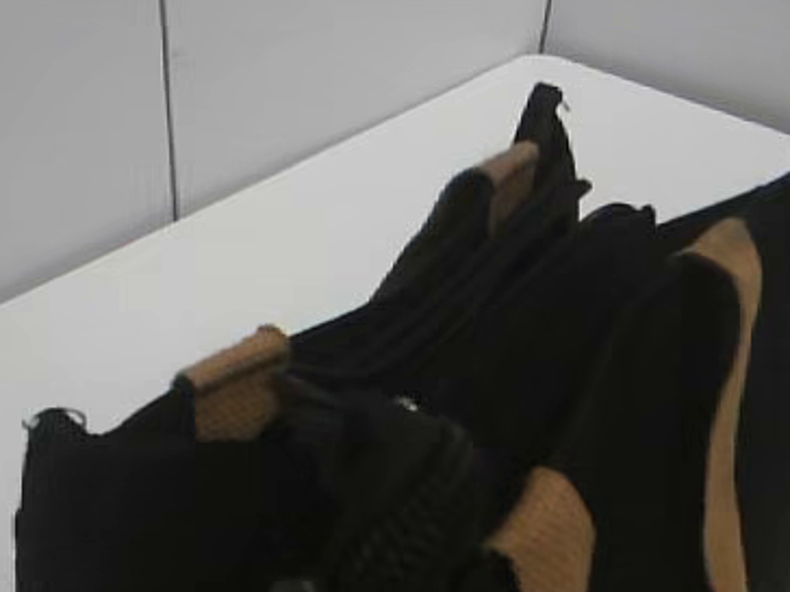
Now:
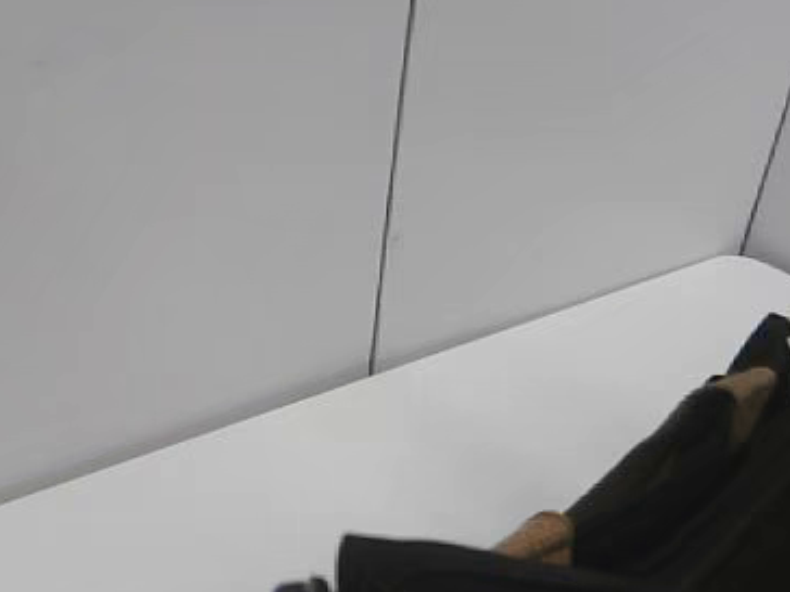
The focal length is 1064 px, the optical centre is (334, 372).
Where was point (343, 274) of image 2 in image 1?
[125, 107]
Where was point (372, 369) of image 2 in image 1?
[177, 212]
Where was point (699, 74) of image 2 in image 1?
out of view
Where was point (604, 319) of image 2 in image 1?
[413, 133]
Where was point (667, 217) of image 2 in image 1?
[464, 19]
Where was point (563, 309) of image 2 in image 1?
[370, 127]
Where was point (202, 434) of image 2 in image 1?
out of view
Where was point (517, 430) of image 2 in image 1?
[337, 255]
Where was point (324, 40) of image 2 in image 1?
out of view
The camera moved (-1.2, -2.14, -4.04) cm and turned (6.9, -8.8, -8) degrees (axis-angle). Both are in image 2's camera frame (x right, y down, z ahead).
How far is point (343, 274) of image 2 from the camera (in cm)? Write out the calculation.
Same point in image 1: (125, 107)
Lens distortion: small
Without the rotation = (125, 107) rotated by (-6.9, 8.8, 8) degrees = (322, 228)
Parallax in y = 228 − 274 = -46 px
Pixels from centre = 228 − 372 = -144 px
Depth = (focal length × move down − pixels from centre × move ahead) / parallax = (1064 × (-2.14) − (-144) × (-4.04)) / (-46) = (-2276.96 − 581.76) / (-46) = -2858.72 / (-46) = 62.1 cm
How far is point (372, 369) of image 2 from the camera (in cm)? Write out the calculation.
Same point in image 1: (177, 212)
Lens distortion: small
Without the rotation = (177, 212) rotated by (-6.9, 8.8, 8) degrees = (356, 334)
Parallax in y = 334 − 369 = -35 px
Pixels from centre = 334 − 372 = -38 px
Depth = (focal length × move down − pixels from centre × move ahead) / parallax = (1064 × (-2.14) − (-38) × (-4.04)) / (-35) = (-2276.96 − 153.52) / (-35) = -2430.48 / (-35) = 69.4 cm
